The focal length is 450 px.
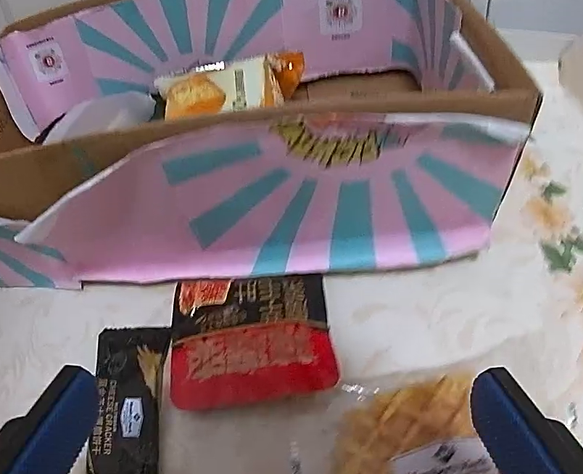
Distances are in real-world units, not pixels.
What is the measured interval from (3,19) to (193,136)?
1260mm

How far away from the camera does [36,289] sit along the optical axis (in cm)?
23.9

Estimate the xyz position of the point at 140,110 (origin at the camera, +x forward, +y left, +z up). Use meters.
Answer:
(0.280, 0.101, 0.086)

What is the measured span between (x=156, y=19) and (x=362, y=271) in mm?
218

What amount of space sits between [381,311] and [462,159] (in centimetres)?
8.3

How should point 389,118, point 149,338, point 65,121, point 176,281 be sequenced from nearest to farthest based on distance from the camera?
point 389,118 < point 149,338 < point 176,281 < point 65,121

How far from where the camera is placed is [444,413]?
15.5 centimetres

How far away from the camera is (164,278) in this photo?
0.22 meters

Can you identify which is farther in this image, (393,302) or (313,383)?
(393,302)

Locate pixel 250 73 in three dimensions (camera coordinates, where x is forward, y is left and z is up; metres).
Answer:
(0.249, 0.024, 0.096)

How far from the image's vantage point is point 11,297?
0.778ft

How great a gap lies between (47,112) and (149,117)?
101mm

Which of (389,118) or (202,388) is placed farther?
(202,388)

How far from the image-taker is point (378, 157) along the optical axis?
17.1 cm

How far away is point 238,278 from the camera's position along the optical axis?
0.714 ft

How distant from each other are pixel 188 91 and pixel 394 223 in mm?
144

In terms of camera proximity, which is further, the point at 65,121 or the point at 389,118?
the point at 65,121

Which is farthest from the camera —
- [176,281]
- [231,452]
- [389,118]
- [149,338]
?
[176,281]

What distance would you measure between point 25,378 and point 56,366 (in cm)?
2.2

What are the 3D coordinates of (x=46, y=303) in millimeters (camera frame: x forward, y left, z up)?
(233, 145, -39)

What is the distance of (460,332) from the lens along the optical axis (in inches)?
7.92

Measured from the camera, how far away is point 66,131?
10.18 inches

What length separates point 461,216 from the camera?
0.20 meters
